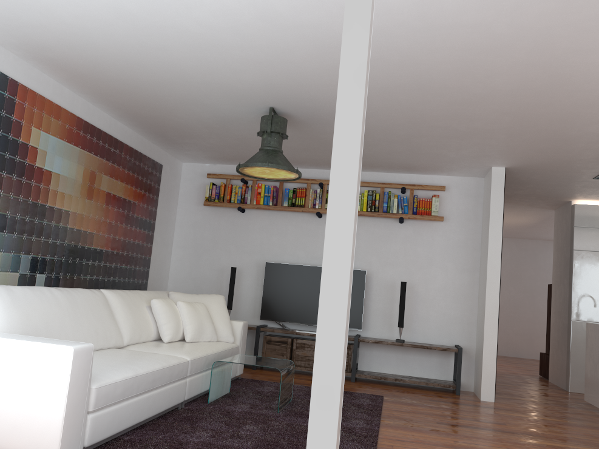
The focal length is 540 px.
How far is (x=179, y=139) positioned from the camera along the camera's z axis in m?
6.03

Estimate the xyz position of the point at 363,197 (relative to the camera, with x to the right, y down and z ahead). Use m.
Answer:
(0.77, -0.33, 6.53)

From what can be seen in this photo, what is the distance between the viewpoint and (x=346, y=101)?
1.70m

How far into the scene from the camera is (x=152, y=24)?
334 centimetres

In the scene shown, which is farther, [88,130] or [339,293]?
[88,130]

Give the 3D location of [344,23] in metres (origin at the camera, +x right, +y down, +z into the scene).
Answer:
(0.15, -0.65, 1.74)

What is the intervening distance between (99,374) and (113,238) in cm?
281

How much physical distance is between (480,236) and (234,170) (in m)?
3.18

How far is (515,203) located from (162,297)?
5.31m

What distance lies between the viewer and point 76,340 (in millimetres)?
3501

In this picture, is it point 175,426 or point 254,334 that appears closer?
point 175,426

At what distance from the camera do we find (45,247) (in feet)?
14.8

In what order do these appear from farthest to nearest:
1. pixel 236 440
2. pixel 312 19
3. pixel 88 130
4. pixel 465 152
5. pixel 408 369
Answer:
pixel 408 369 > pixel 465 152 > pixel 88 130 > pixel 236 440 > pixel 312 19

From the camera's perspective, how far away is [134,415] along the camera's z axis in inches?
126

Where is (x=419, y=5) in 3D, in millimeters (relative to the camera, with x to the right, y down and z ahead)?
(632, -1156, 2842)

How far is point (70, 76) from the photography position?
436cm

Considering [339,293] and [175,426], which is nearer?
[339,293]

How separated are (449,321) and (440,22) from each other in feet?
13.5

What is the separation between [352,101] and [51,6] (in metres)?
2.44

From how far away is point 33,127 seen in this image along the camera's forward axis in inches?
167

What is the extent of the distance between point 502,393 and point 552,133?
317 centimetres

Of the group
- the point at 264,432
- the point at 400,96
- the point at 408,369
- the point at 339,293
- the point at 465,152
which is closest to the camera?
the point at 339,293

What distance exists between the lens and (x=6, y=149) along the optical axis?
398 cm
